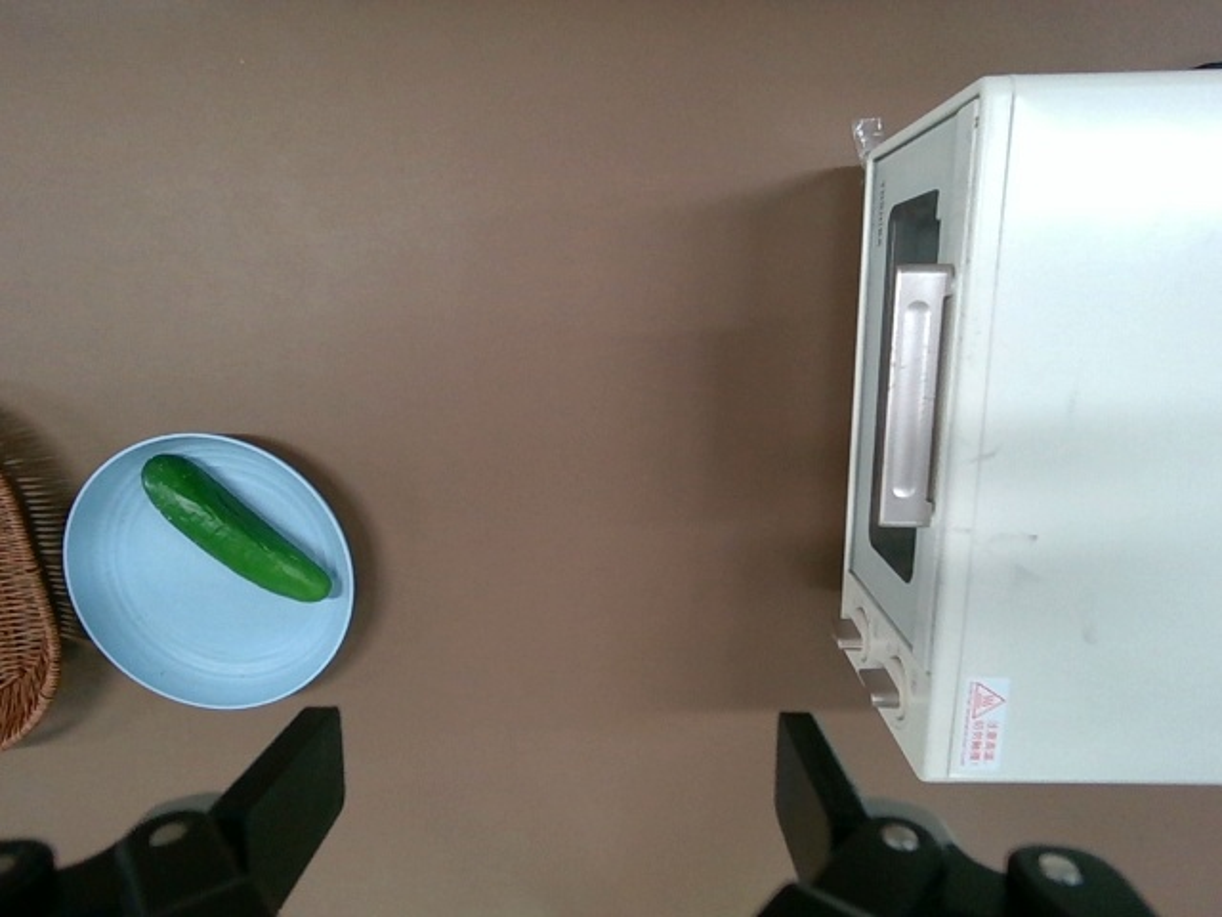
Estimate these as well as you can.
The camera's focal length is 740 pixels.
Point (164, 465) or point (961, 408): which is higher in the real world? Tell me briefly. It's point (961, 408).
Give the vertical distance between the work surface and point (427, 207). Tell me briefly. It's 0.0 cm up.
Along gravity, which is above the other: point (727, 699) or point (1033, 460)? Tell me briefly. Point (1033, 460) is higher.
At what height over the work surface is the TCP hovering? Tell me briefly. I'd estimate 42.2 cm.
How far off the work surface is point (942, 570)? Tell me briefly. Its height is 20.6 cm.
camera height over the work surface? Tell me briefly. It's 56.3 cm up.
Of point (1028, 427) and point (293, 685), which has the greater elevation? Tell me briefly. Point (1028, 427) is higher.
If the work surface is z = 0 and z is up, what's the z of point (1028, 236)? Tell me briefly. It's 21.3 cm up.
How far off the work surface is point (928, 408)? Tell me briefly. It's 19.3 cm up.
